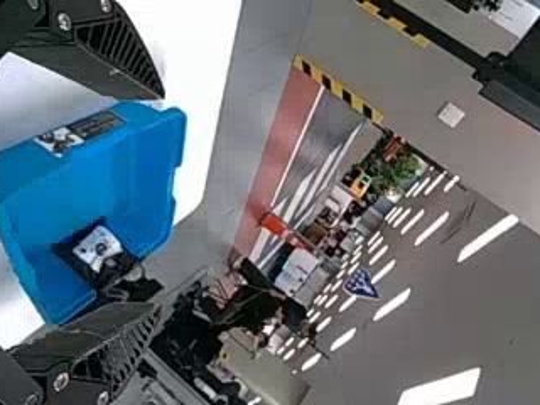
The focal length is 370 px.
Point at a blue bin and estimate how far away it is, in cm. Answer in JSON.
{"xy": [105, 181], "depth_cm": 55.0}
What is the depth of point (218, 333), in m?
4.300
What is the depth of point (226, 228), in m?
4.253
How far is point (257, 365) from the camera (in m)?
6.868
